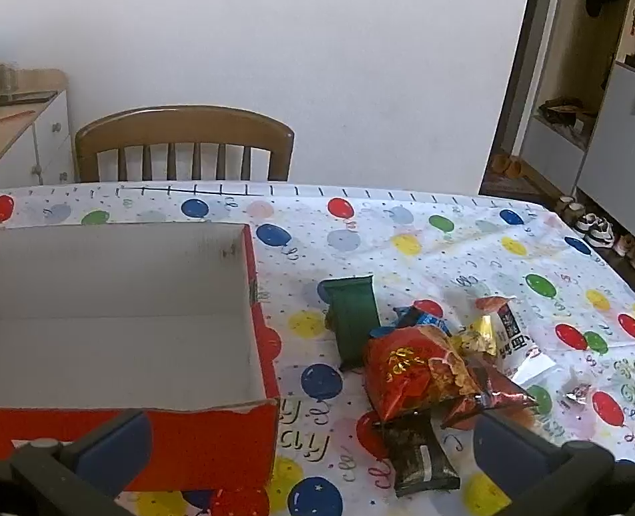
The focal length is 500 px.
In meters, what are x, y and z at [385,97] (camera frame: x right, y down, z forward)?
(0.191, -0.456, 1.350)

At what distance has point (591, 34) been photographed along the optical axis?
103.38 inches

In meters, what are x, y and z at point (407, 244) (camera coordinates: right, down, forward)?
(0.119, -0.019, 0.658)

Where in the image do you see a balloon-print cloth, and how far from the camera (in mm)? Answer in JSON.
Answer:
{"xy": [459, 237], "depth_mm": 696}

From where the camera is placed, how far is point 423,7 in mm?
1212

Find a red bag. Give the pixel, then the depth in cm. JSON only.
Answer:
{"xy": [417, 371], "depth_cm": 37.1}

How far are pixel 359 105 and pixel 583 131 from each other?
1846 mm

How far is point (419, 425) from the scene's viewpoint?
0.37 meters

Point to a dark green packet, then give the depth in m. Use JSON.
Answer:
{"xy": [351, 317], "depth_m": 0.468}

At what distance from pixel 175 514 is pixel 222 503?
35 mm

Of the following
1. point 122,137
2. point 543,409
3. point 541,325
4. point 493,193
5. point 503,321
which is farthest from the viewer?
point 493,193

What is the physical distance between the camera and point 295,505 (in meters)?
0.33

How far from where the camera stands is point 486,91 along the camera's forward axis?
4.543 feet

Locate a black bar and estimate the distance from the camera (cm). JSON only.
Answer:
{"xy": [419, 453], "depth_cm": 35.0}

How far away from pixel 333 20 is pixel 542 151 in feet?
6.97

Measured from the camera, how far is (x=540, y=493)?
0.228 feet

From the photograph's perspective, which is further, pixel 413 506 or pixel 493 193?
pixel 493 193

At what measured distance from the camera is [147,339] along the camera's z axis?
1.475 ft

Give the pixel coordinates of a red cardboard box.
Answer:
(87, 419)

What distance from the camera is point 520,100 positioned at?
2938mm

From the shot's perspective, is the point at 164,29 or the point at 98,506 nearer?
the point at 98,506

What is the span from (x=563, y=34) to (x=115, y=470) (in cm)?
333.1
